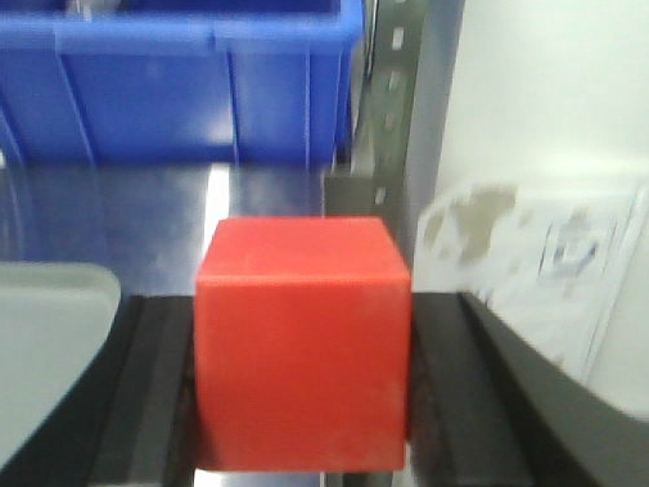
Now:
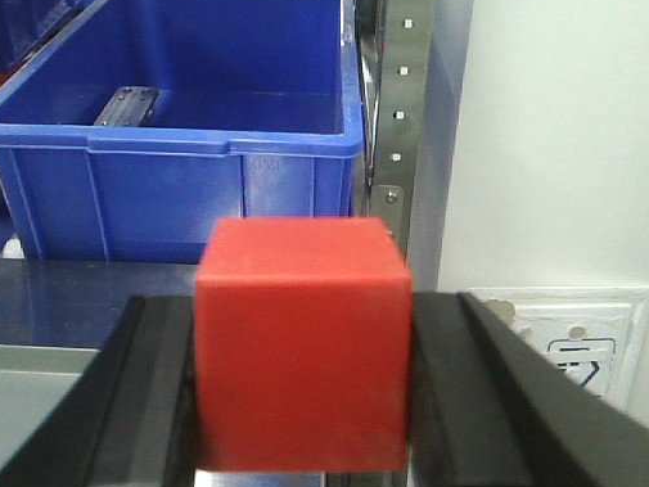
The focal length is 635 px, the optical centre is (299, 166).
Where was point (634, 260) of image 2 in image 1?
[643, 140]
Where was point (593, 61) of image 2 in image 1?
out of view
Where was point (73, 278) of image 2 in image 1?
[58, 183]
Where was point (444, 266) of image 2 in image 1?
[445, 154]
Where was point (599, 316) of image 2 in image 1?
[601, 198]
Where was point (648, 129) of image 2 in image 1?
out of view
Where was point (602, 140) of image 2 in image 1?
[622, 15]
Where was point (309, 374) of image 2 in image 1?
moved
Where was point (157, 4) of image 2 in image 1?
out of view
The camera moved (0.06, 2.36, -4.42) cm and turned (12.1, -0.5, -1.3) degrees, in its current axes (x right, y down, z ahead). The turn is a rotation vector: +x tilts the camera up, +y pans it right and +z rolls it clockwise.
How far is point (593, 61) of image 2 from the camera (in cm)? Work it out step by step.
Same point in image 1: out of view, so can't triangulate
Depth by eye ~ 70.4 cm
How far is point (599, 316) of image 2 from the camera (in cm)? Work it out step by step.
Same point in image 1: (601, 198)
Lens distortion: small
Without the rotation = (601, 198) rotated by (-12.1, 0.5, 1.3) degrees = (616, 344)
Shift in y = 344 - 316 = 28 px
Pixels from centre = 344 - 166 = 178 px
Depth = (focal length * move down - pixels from centre * move ahead) / shift = (635 * 2.36 - 178 * (-4.42)) / 28 = (1498.6 - (-786.76)) / 28 = 2285.36 / 28 = 81.6 cm
